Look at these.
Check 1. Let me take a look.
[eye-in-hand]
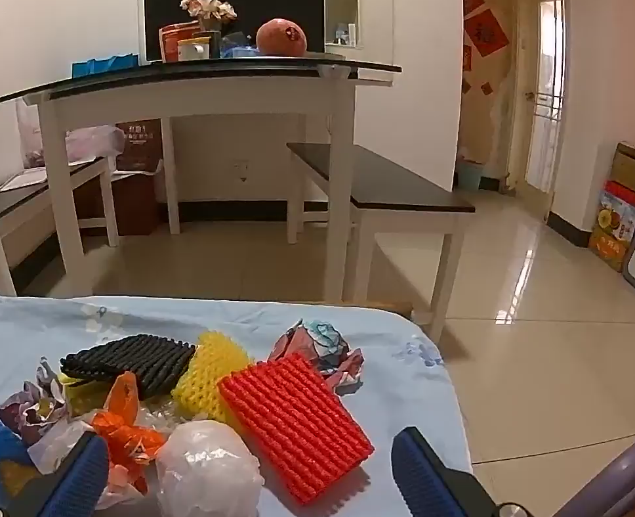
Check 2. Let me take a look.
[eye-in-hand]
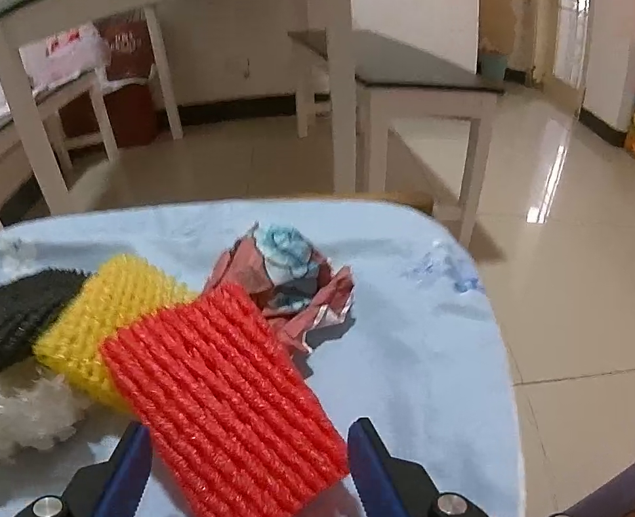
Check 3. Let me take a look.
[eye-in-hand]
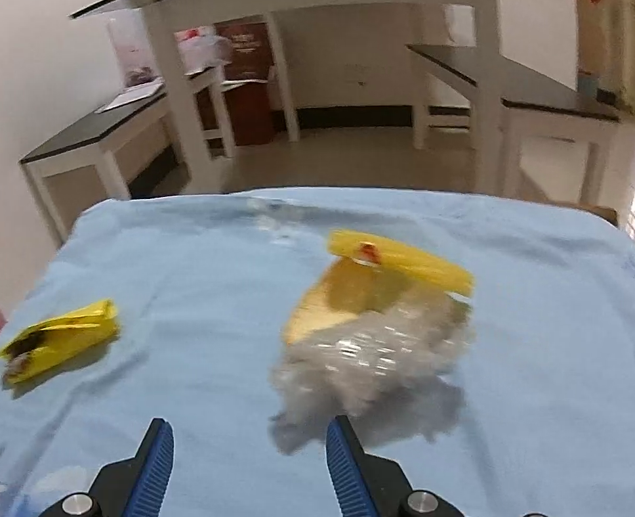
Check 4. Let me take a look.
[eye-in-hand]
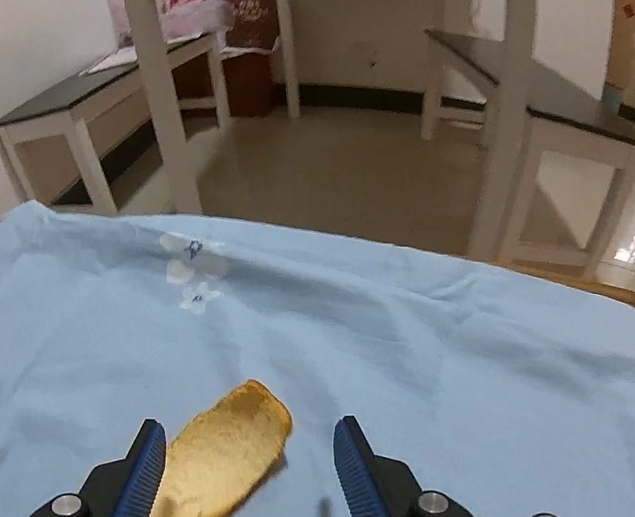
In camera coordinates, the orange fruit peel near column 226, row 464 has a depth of 14 cm.
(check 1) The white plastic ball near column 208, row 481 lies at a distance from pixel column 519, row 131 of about 361 cm.
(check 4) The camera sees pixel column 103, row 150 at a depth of 130 cm.
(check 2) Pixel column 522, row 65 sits 274 cm from the camera.
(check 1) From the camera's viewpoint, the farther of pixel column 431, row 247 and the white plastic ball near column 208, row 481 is pixel column 431, row 247.
